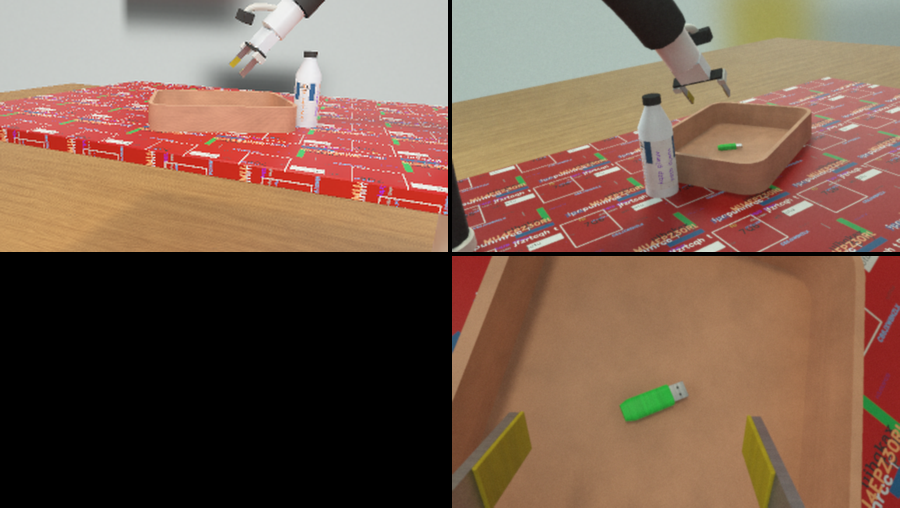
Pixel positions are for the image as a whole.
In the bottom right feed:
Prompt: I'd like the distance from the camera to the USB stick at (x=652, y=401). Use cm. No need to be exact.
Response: Its depth is about 21 cm.

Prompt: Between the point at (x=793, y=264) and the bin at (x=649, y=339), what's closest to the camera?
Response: The bin at (x=649, y=339) is closer.

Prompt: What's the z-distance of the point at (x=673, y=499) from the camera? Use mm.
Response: Estimated at 211 mm.

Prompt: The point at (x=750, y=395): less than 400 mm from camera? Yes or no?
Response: Yes

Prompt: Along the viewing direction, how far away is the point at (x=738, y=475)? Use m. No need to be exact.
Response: Close to 0.23 m.

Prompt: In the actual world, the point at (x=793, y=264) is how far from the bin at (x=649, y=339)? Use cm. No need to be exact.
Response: Looks like 15 cm.

